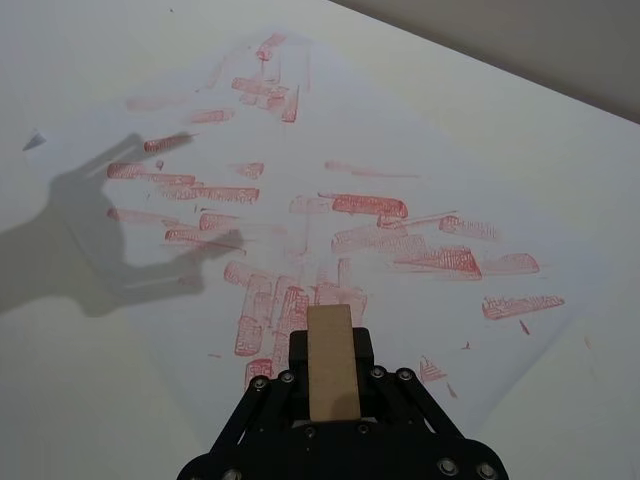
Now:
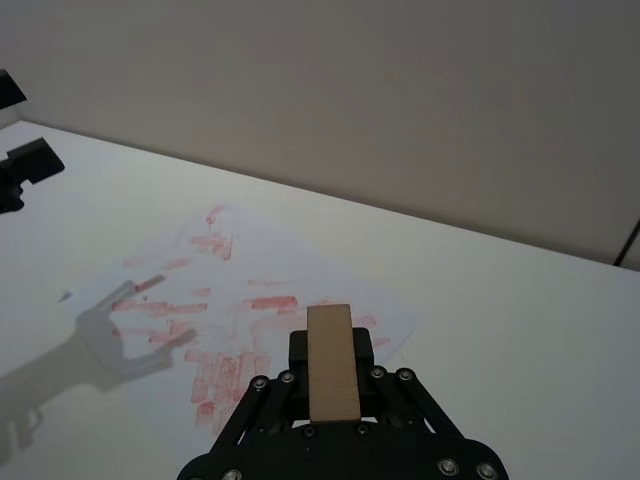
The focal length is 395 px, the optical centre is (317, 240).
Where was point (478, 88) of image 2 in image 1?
out of view
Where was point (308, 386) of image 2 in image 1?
on the gripper
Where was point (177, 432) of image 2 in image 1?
[213, 403]
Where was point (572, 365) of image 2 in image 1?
out of view
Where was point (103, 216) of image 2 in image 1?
[96, 25]
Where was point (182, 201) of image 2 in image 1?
[219, 20]
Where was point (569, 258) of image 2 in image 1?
out of view
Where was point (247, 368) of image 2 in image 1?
hidden
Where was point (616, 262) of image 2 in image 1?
out of view
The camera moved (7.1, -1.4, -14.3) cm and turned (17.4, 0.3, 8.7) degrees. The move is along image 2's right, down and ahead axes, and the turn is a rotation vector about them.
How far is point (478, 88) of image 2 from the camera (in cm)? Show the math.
Same point in image 1: out of view, so can't triangulate
Estimated depth ≈ 32.3 cm
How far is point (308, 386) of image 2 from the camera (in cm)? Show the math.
Same point in image 1: it moves with the camera, so can't triangulate
Estimated depth ≈ 14.6 cm
